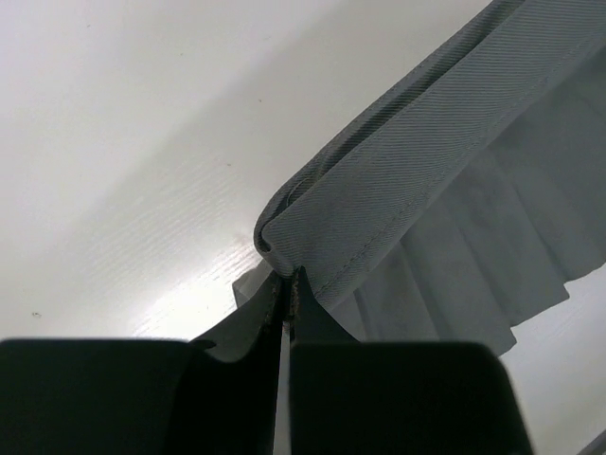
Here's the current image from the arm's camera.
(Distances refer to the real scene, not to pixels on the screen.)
the point at <186, 310> / the point at <329, 186> distance	23.3 cm.
distance from camera to the point at <186, 310>	32.9 cm.
range the point at <75, 290> to the point at <268, 305>	29.7 cm.
distance between the point at <98, 42> and the point at <139, 269>	20.8 cm.
the point at <139, 269> distance to camera	32.8 cm.
